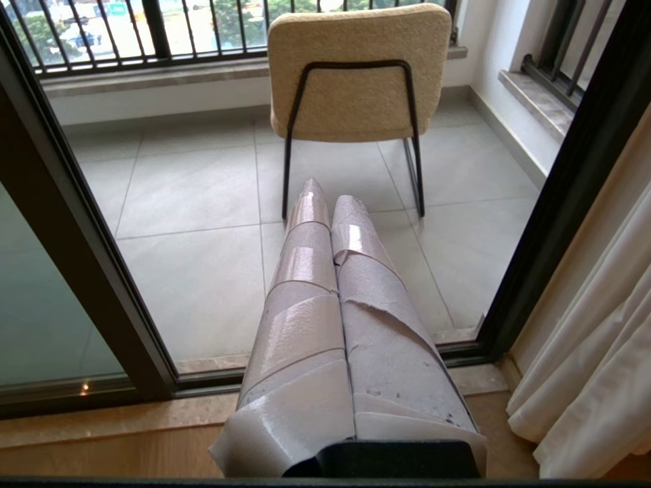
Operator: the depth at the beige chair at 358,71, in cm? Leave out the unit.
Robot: 133.4
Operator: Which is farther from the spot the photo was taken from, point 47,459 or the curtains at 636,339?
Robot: point 47,459
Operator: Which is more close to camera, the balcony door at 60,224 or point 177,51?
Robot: balcony door at 60,224
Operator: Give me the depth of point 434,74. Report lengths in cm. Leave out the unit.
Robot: 137.6
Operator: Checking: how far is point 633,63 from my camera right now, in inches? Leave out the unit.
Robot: 27.1
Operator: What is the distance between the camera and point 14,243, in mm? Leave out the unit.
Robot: 745
